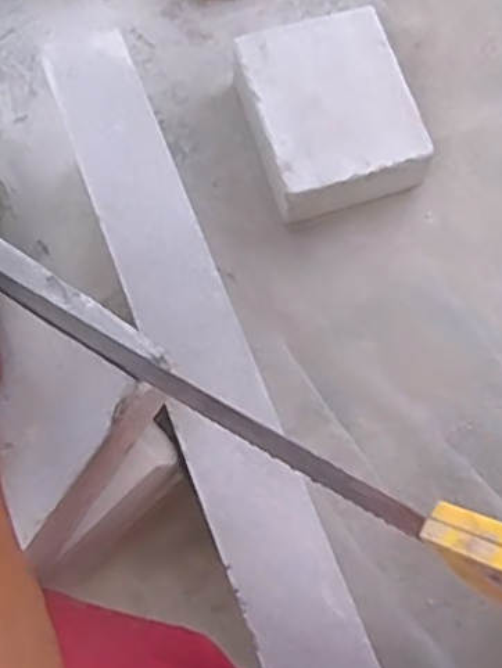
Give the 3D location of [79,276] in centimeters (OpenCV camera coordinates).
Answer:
(-17.5, -5.9, 80.6)

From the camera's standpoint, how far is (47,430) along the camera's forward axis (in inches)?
18.64

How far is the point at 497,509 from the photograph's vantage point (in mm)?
745

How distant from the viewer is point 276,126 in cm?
79.0

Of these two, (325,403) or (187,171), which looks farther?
(187,171)

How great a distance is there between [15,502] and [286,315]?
40.2 cm

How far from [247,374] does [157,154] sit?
7.93 inches

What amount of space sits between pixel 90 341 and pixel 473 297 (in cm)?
46.7

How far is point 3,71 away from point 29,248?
22.1 cm

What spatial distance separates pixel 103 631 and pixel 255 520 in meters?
0.136

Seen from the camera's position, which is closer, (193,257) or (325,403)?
(193,257)

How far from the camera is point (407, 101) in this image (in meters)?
0.813

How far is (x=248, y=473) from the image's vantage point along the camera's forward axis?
566 millimetres

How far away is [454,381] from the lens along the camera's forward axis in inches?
31.01

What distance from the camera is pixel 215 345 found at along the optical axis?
0.603 m

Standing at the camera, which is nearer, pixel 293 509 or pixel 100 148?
pixel 293 509

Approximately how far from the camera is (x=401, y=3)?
3.056 ft

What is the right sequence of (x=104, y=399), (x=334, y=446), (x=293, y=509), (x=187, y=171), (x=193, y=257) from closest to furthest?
(x=104, y=399), (x=293, y=509), (x=193, y=257), (x=334, y=446), (x=187, y=171)

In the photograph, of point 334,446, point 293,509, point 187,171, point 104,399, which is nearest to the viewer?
point 104,399

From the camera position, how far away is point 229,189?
0.853 metres

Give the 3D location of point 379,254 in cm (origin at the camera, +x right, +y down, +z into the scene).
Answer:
(13.4, -8.4, 83.2)

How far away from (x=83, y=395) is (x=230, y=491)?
0.141m

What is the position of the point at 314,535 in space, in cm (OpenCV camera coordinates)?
(4.4, 14.2, 55.7)
